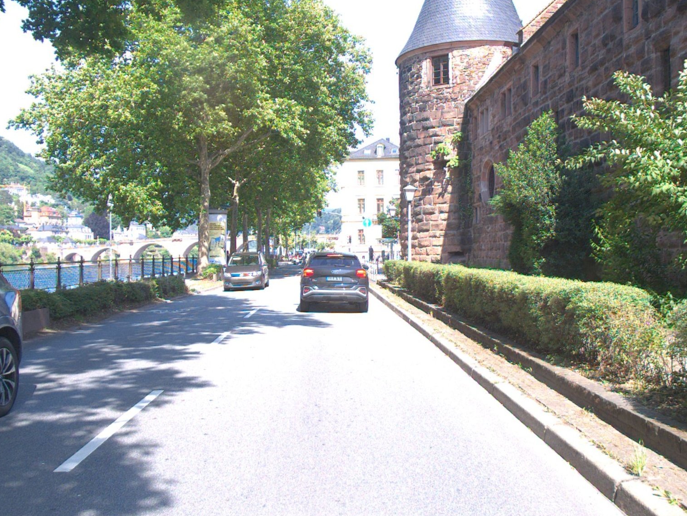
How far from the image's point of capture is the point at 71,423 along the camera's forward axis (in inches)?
259

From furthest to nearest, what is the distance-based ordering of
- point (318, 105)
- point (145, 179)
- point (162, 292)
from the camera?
point (318, 105)
point (145, 179)
point (162, 292)

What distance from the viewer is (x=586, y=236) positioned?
20822 mm

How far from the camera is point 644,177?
12020 mm

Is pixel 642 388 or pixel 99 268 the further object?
pixel 99 268

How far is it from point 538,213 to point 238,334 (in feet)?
36.5

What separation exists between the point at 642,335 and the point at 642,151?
6950mm

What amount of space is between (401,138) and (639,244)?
1046 inches

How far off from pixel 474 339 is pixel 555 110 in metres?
16.1

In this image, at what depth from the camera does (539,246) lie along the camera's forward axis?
846 inches

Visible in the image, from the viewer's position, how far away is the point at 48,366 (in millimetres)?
10230

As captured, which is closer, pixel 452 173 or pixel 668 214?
pixel 668 214

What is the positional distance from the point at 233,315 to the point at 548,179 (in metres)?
10.1

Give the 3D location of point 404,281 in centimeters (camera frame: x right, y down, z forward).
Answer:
(209, 76, 2504)

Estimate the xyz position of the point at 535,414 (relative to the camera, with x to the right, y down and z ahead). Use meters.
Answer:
(1.67, 1.30, 6.40)

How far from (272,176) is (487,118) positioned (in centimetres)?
2903

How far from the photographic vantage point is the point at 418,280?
20125 mm

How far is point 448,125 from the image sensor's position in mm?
38503

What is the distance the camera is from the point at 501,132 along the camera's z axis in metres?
32.1

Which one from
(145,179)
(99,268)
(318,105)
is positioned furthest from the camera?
(318,105)

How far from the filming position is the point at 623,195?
1448 centimetres

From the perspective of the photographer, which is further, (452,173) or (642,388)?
(452,173)

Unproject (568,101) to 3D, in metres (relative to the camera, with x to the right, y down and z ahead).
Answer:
(7.27, -4.81, 23.61)
